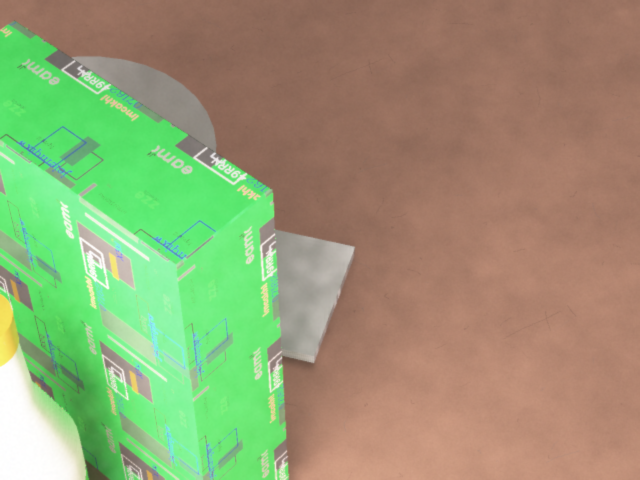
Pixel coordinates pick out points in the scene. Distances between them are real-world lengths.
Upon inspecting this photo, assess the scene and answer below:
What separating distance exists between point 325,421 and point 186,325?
22.2 cm

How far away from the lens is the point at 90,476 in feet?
2.871

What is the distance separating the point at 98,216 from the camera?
68.4 cm

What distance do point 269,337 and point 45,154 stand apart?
136mm

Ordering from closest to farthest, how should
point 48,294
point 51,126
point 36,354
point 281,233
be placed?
point 51,126 → point 48,294 → point 36,354 → point 281,233

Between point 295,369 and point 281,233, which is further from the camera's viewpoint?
point 281,233

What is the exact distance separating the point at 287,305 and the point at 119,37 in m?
0.266

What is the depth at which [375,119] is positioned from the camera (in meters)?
1.050

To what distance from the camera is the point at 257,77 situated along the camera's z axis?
3.534 ft

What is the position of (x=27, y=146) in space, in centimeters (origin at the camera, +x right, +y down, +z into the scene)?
(-12.6, -4.0, 70.7)

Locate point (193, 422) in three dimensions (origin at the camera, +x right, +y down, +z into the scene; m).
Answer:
(-0.058, 0.083, 0.745)

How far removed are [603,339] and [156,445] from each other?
27.9 cm

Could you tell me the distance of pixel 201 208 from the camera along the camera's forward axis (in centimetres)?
68.2

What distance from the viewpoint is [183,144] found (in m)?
0.706

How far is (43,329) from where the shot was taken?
2.653 feet

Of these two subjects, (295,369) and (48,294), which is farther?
(295,369)

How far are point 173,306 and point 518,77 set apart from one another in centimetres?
45.3

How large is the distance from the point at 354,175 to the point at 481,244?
3.73 inches

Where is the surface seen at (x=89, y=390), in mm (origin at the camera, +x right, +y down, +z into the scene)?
(-115, 75, 814)

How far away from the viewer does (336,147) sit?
40.70 inches

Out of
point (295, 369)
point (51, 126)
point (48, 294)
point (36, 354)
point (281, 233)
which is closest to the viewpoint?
point (51, 126)

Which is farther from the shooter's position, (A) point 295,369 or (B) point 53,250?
(A) point 295,369

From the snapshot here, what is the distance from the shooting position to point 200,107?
1037mm
